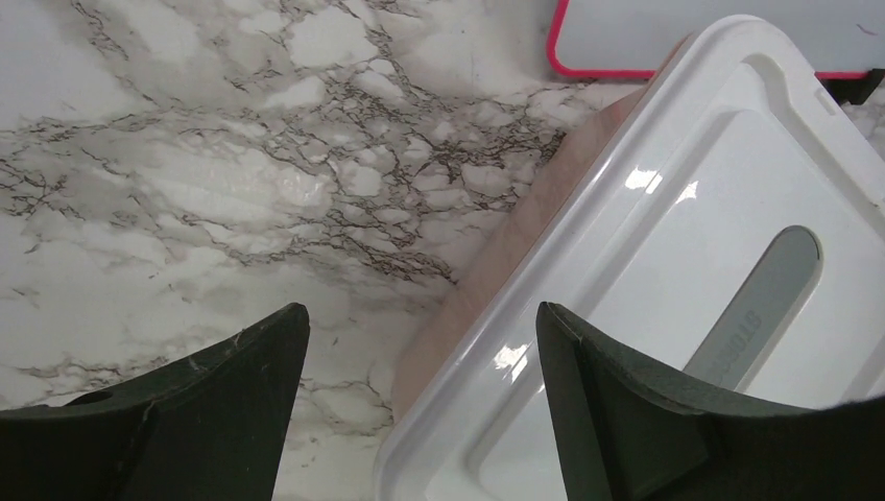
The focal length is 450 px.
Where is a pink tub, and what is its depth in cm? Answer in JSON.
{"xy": [491, 262], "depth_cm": 33.8}
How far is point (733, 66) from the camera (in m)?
0.20
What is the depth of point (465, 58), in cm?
33.2
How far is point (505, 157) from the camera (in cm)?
34.6
